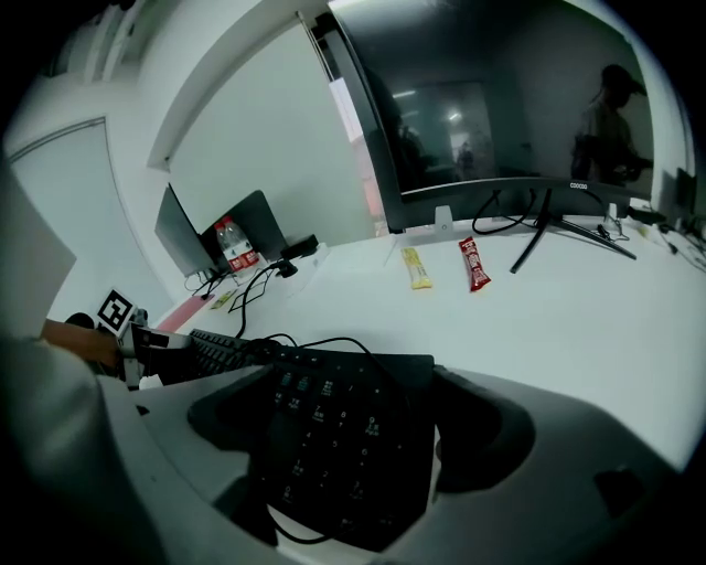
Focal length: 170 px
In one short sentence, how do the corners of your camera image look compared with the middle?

The corners are dark, while the middle is brighter.

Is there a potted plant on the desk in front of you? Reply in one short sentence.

No, I can't see a potted plant on the desk.

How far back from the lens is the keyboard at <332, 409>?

About 96mm.

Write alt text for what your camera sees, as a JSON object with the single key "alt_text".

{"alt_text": "Wide-angle view of a gripper holding a black keypad over a white desk, with a large monitor, two wrapped snacks and a bottle with a red cap beyond."}

